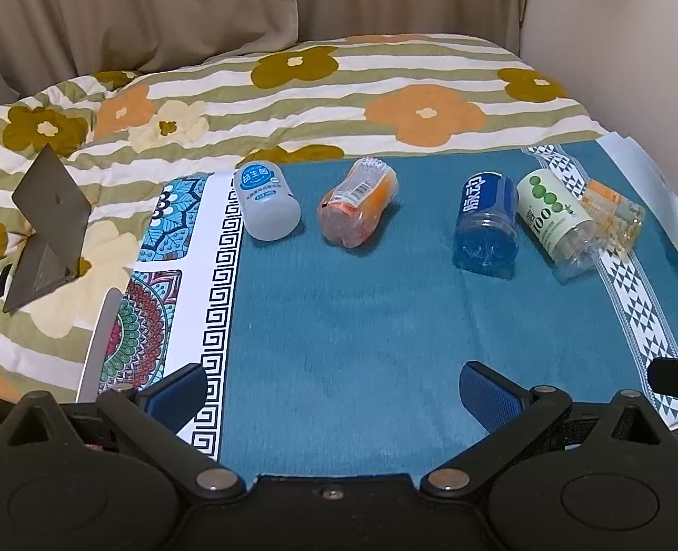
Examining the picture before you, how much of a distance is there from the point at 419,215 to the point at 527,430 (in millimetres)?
376

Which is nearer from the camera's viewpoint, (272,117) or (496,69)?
(272,117)

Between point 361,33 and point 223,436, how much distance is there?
142.4 cm

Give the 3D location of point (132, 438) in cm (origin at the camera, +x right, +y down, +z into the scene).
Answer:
(-4.4, 3.4, 7.1)

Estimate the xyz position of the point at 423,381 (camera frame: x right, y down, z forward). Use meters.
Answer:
(0.071, 0.088, 0.321)

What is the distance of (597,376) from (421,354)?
6.76 inches

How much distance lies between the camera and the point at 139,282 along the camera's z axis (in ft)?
1.329

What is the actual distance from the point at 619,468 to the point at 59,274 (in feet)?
2.756

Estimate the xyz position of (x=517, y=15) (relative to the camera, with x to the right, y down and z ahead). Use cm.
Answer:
(66.2, -96.4, 113.1)

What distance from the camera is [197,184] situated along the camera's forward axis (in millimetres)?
500

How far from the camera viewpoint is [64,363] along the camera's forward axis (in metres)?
0.616

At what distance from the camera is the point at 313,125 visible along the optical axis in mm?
885

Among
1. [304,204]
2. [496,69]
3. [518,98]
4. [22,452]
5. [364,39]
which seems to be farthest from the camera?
[364,39]

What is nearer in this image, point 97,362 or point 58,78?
point 97,362

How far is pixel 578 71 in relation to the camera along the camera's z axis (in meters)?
0.969

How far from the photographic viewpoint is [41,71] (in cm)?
104.4

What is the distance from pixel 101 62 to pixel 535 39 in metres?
1.593

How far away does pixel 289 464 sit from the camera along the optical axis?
0.285 metres

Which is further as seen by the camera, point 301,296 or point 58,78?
point 58,78

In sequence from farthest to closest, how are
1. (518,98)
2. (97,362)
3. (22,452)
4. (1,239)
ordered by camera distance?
(518,98), (1,239), (97,362), (22,452)

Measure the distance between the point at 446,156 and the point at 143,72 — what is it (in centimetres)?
134.4

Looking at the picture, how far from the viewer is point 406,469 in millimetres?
276

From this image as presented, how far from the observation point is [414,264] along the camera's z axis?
0.395m
